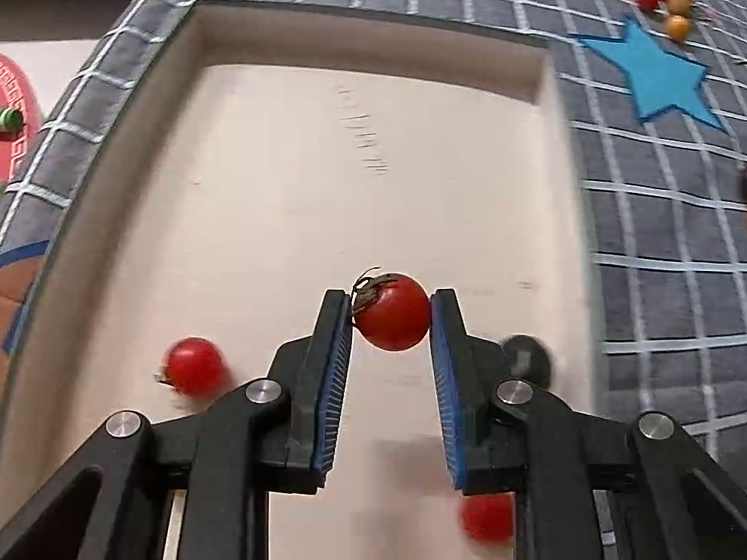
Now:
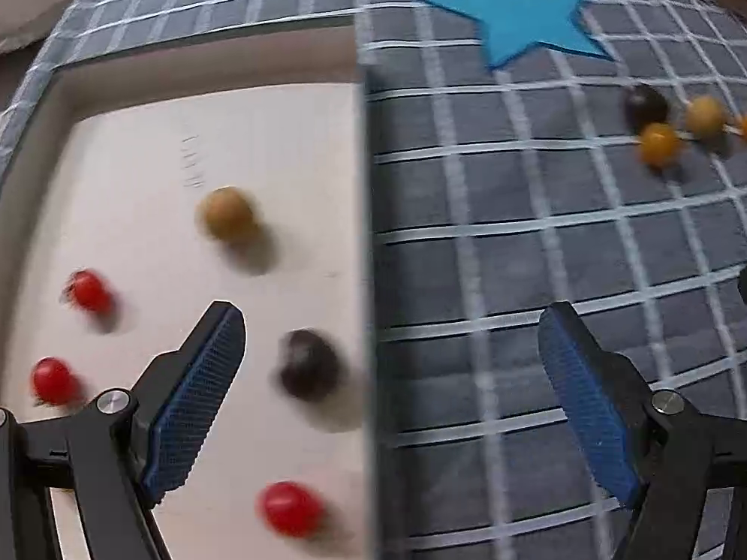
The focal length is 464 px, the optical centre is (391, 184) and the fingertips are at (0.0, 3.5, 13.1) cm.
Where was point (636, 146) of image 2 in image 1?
[746, 214]
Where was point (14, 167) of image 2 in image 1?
[139, 98]
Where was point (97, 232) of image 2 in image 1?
[242, 193]
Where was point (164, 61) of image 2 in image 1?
[334, 28]
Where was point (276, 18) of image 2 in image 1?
[445, 16]
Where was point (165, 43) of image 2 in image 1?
[327, 8]
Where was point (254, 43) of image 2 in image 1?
[441, 37]
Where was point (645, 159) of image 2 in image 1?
out of view
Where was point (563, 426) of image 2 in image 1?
[703, 438]
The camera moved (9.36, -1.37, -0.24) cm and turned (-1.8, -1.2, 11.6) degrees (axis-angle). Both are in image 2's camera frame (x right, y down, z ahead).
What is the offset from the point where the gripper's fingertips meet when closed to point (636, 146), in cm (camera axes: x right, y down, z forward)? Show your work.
Same point in image 1: (746, 214)
Lens distortion: too large to triangulate
Depth: about 22.6 cm
Right of the camera: about 13.3 cm
Down from the camera: about -2.0 cm
From the fingertips = (right, down, depth) - fingertips = (13.3, -2.0, 22.6) - (0.0, 3.5, 13.1) = (13.3, -5.5, 9.5) cm
Between the fingers? no
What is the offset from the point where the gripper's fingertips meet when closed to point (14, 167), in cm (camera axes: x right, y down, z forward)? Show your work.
Same point in image 1: (139, 98)
Lens distortion: too large to triangulate
Depth: about 20.3 cm
Right of the camera: about -21.8 cm
Down from the camera: about -1.0 cm
From the fingertips = (right, down, depth) - fingertips = (-21.8, -1.0, 20.3) - (0.0, 3.5, 13.1) = (-21.8, -4.5, 7.2) cm
Between the fingers? no
